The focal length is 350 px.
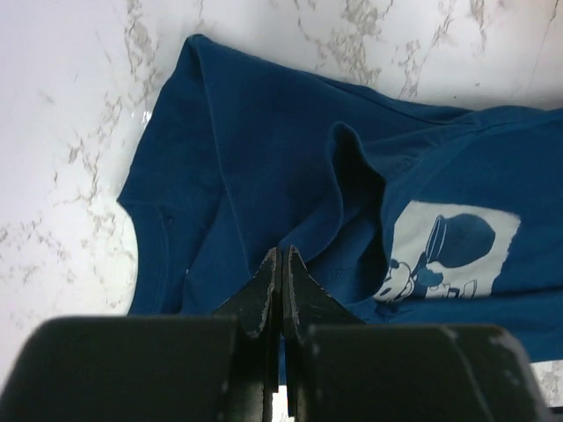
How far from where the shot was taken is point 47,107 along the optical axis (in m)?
0.236

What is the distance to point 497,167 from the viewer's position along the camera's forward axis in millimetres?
310

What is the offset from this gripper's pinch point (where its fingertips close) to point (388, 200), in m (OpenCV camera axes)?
(0.075, -0.028, 0.099)

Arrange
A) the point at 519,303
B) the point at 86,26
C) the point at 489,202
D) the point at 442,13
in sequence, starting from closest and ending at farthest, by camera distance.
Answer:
the point at 86,26, the point at 442,13, the point at 489,202, the point at 519,303

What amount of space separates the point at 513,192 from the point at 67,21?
389mm

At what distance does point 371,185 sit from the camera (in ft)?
0.807

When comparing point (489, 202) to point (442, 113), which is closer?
point (442, 113)

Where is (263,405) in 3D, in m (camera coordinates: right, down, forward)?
(-0.004, 0.037, 0.065)

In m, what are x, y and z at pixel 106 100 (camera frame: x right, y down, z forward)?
(-0.128, -0.079, 0.242)

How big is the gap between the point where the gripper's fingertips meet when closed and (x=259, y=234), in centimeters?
10.7

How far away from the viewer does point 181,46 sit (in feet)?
0.790

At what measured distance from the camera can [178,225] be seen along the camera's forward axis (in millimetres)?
276

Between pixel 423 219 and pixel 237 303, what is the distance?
27.5 centimetres

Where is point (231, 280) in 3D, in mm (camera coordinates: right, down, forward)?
(-44, 55, 278)

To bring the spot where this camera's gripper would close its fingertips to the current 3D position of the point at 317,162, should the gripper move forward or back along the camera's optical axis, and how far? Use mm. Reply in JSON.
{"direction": "forward", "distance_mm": 102}

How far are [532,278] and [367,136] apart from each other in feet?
0.877

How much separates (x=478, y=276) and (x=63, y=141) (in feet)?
1.302

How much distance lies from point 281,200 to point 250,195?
0.076ft

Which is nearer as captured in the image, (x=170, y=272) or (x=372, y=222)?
(x=372, y=222)

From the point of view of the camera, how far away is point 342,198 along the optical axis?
24.4cm

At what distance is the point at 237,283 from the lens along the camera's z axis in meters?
0.276

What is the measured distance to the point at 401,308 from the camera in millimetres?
335

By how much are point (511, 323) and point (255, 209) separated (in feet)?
1.063

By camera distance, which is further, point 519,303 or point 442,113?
point 519,303

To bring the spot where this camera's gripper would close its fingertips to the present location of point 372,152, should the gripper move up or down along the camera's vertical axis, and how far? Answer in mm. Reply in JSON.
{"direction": "up", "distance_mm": 62}

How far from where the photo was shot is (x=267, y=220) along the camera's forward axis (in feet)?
0.831

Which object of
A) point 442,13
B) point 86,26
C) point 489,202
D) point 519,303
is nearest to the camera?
point 86,26
